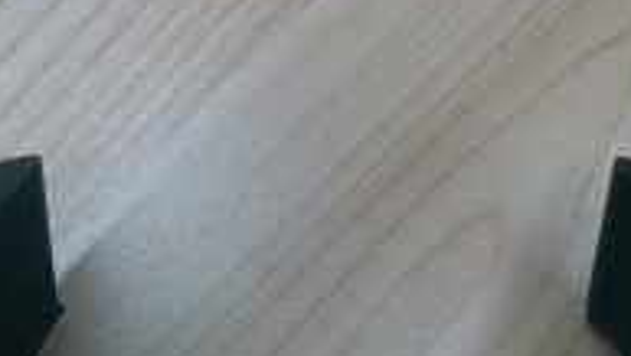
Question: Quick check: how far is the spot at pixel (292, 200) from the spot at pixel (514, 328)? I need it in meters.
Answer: 0.037 meters.

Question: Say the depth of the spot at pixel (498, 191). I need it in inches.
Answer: 4.5 inches.

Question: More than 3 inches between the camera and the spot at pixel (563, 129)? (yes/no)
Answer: Yes.

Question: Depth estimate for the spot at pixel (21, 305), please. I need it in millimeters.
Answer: 80 millimeters.

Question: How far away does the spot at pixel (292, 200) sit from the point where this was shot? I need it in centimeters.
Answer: 11.0 centimeters.

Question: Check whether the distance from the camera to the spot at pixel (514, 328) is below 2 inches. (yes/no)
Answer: No.

